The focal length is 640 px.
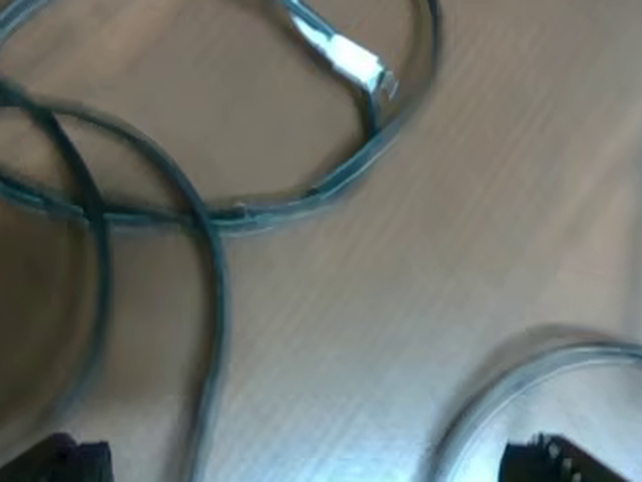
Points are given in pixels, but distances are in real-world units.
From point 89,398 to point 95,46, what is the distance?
0.120 m

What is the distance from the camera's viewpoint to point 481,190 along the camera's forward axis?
24.8 cm

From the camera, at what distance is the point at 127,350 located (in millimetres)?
206

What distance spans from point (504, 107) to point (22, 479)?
0.228m

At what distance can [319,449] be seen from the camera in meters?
0.215

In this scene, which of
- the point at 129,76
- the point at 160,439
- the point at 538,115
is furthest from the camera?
the point at 538,115

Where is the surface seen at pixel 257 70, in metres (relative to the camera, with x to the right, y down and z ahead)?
(-0.023, -0.063, 0.236)

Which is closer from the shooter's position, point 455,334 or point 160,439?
point 160,439

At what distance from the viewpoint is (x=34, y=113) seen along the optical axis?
0.702 ft

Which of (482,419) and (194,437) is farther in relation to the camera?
(482,419)

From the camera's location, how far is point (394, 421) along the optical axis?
222 millimetres

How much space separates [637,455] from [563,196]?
0.334ft

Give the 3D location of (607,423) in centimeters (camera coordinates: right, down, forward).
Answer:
(10.7, 6.9, 24.1)

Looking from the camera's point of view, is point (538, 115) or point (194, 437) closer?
point (194, 437)

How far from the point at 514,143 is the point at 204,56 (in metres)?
0.124

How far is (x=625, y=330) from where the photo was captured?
25.1cm

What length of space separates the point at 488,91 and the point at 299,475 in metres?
0.163

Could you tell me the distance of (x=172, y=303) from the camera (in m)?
0.213

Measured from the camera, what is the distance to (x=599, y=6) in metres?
0.280

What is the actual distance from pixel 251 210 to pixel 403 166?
0.199ft

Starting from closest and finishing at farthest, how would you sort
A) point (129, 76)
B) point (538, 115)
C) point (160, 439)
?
point (160, 439)
point (129, 76)
point (538, 115)

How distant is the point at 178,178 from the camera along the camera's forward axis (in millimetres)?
221

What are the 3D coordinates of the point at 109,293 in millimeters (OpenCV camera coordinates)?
(-69, 17, 209)
